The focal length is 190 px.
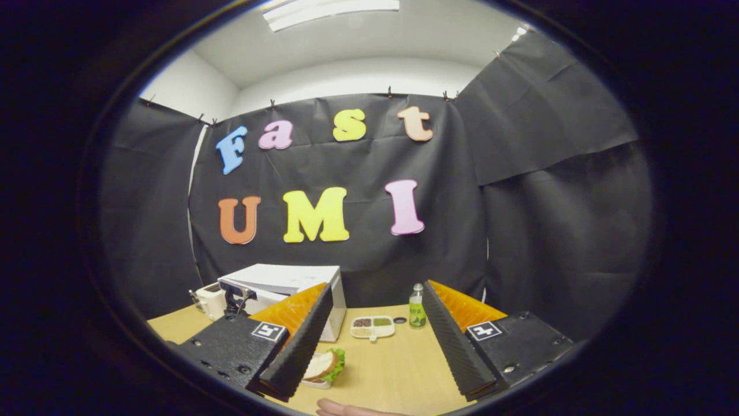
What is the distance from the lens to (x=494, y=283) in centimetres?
70.6

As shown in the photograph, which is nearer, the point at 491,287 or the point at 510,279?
the point at 510,279

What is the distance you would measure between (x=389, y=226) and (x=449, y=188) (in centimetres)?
37.4

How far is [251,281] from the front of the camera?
497mm

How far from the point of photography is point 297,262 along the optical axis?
2.880ft

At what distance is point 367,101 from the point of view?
3.203 ft

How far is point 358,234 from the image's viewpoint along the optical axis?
88.3 centimetres

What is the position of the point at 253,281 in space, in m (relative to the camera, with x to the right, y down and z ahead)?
(-0.406, 0.270, 0.496)

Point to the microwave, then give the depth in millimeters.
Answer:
[288, 283], 504 millimeters

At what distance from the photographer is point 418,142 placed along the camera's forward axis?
0.923 m

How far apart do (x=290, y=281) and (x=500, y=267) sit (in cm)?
89.1

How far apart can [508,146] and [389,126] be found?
2.136 feet

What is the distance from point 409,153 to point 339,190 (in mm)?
429

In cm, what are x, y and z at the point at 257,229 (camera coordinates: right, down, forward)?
(-63.3, 11.0, 87.8)

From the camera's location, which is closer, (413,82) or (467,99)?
(467,99)

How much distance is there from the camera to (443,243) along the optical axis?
0.850 m

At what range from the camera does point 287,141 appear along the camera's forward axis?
3.099 ft

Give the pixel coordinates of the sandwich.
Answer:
(323,365)

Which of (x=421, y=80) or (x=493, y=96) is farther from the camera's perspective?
(x=421, y=80)
